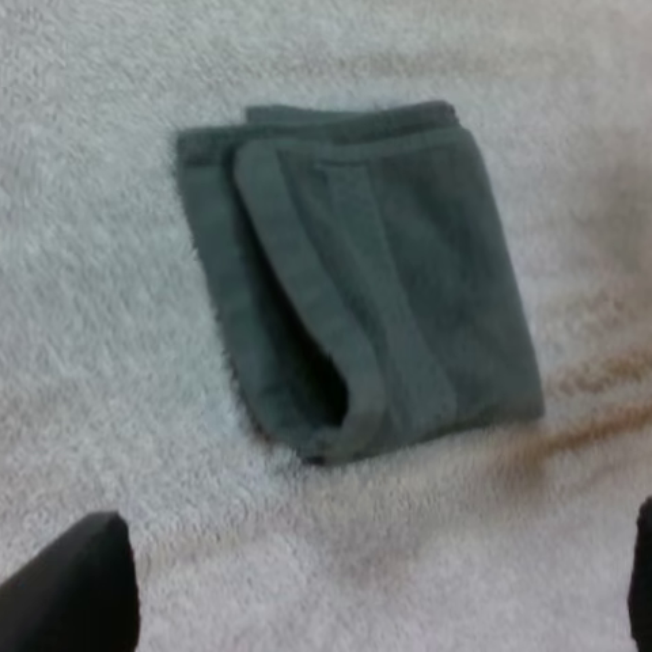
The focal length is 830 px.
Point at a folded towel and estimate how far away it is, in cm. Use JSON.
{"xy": [357, 284], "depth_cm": 33.0}
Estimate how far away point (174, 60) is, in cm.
33.1
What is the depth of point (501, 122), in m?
0.45
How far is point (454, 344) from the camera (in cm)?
36.3
